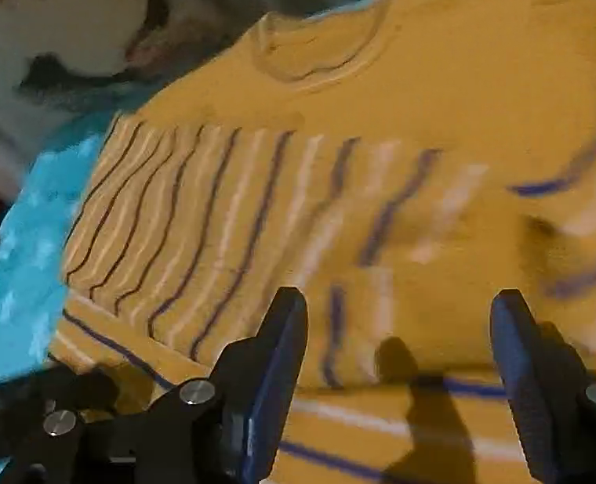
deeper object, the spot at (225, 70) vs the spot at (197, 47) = spot at (197, 47)
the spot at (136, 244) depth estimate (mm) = 302
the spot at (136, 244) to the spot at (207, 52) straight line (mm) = 251
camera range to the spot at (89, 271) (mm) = 335
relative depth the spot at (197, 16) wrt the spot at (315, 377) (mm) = 248
